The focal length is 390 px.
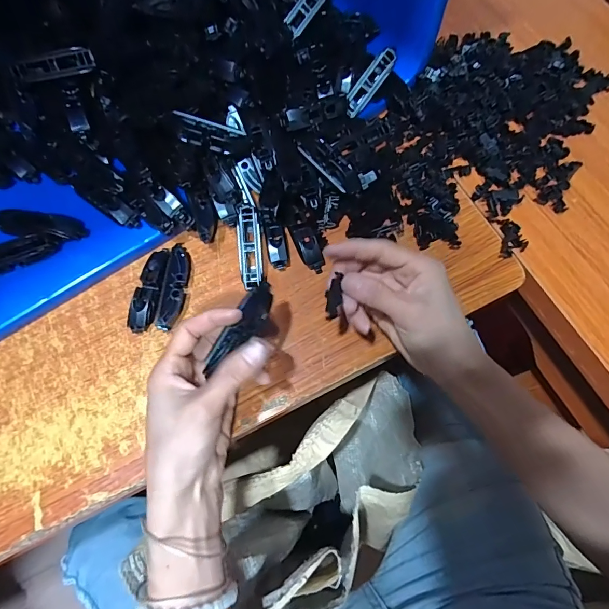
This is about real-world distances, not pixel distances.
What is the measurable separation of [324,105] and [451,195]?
0.484 feet

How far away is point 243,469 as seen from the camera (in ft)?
1.764

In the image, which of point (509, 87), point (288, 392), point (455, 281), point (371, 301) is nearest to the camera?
point (371, 301)

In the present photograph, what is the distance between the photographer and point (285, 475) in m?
0.402

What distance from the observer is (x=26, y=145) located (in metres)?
0.367

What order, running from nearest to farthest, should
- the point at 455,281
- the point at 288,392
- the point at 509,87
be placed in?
1. the point at 288,392
2. the point at 455,281
3. the point at 509,87

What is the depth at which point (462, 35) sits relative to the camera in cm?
47.0

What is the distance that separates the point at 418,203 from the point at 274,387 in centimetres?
22.2

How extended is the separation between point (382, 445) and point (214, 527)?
299mm

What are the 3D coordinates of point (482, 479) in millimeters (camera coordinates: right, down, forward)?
(195, 191, 424)

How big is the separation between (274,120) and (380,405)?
34.8 cm

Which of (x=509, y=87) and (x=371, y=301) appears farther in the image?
(x=509, y=87)

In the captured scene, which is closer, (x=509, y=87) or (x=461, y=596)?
(x=461, y=596)

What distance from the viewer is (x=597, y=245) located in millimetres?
379

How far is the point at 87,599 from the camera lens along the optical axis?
430 millimetres

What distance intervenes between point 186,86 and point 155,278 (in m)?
0.175

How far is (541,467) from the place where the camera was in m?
0.279

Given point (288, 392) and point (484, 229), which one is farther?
point (484, 229)

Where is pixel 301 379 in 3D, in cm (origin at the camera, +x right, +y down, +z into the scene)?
(-0.3, 6.3, 32.9)

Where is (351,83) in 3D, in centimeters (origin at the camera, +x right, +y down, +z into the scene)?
(4.7, -22.0, 38.8)

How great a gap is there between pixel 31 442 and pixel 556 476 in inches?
15.70

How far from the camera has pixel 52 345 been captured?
1.107 feet

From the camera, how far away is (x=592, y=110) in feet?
1.418
